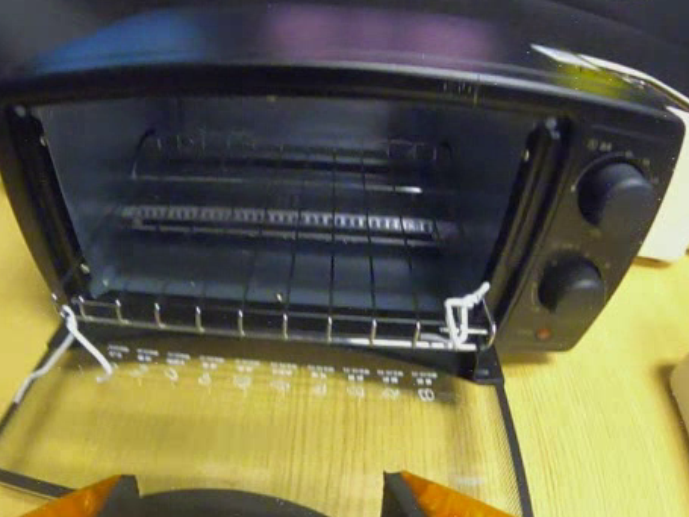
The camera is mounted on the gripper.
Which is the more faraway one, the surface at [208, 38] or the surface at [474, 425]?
the surface at [474, 425]
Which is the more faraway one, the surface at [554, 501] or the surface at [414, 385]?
the surface at [414, 385]
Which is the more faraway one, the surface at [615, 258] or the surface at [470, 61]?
the surface at [615, 258]
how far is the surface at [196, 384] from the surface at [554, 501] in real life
22.0 centimetres
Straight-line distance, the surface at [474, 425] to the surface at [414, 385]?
4.5 centimetres
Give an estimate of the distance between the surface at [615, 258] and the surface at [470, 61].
13.7 centimetres
